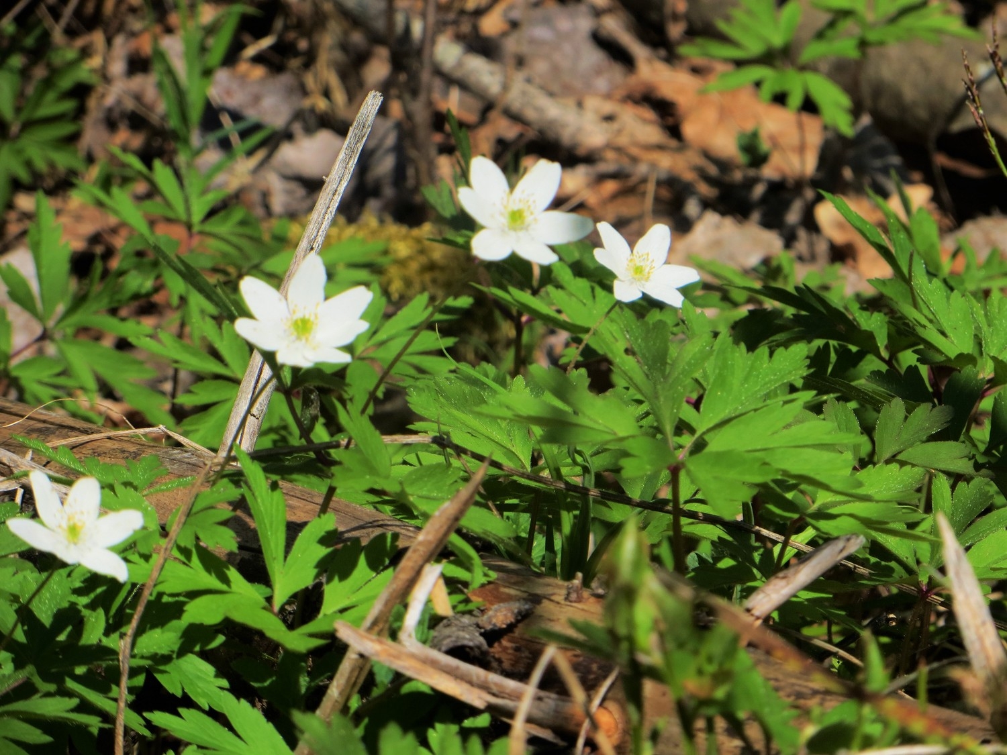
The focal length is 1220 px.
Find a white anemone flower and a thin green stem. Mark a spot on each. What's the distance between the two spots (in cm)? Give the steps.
White anemone flower: pixel (303, 317), depth ≈ 29.4 cm
Thin green stem: pixel (677, 523), depth ≈ 30.4 cm
Difference in the image plane ≈ 10.4 cm
Depth difference = 30.4 - 29.4 = 1.0 cm
Distance = √(difference in the image plane² + depth difference²) = √(10.4² + 1.0²) = 10.4 cm
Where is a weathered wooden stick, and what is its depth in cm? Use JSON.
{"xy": [308, 245], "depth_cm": 36.5}
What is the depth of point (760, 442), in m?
0.304
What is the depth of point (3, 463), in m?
0.359
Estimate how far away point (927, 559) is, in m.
0.337
